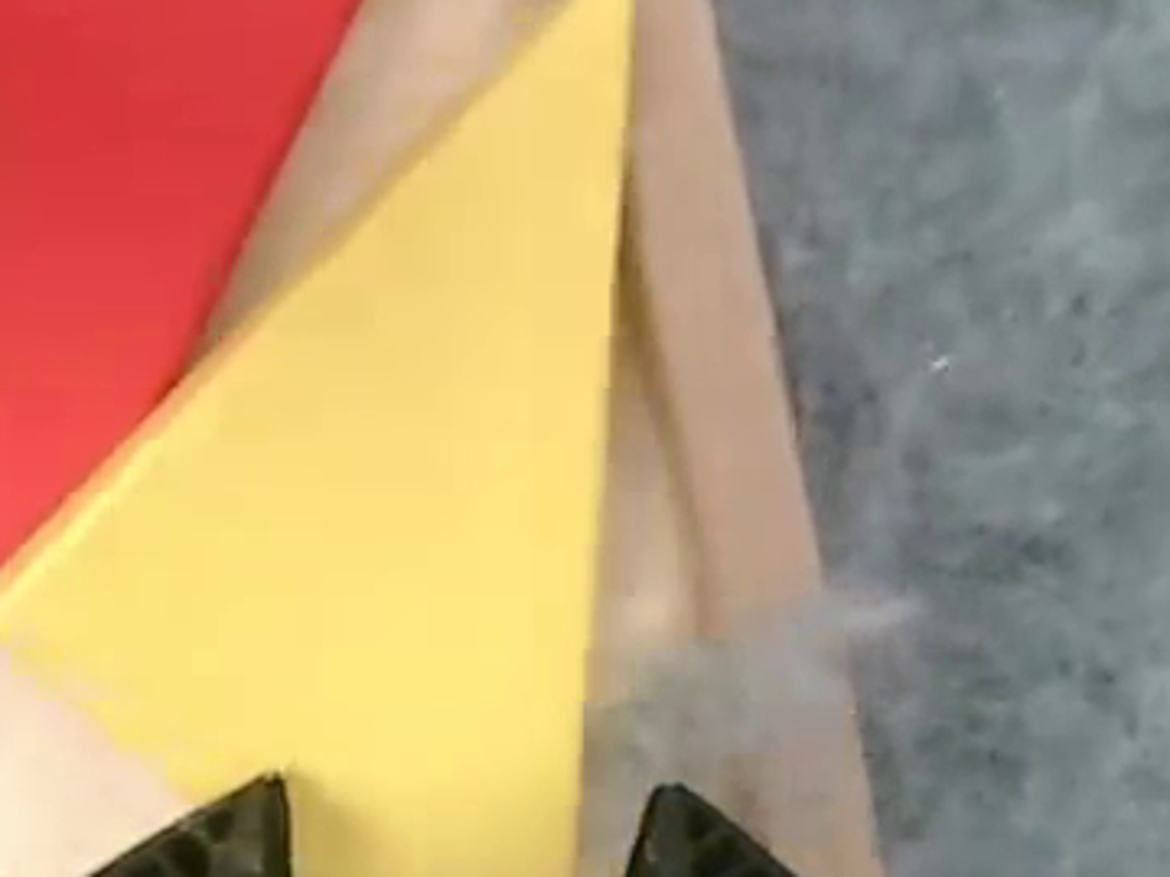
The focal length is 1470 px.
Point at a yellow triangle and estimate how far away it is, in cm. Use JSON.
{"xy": [321, 578], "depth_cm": 11.6}
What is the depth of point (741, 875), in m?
0.112
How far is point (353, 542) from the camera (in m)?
0.116
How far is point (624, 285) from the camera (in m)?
0.122
